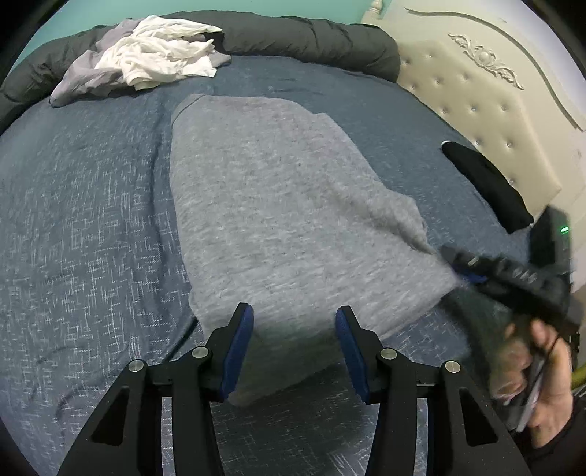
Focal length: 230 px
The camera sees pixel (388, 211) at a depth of 7in.
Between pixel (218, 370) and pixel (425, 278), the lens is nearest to pixel (218, 370).
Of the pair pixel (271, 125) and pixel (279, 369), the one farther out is pixel (271, 125).
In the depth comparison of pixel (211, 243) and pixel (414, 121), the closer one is pixel (211, 243).
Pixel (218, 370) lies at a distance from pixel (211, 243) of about 4in.
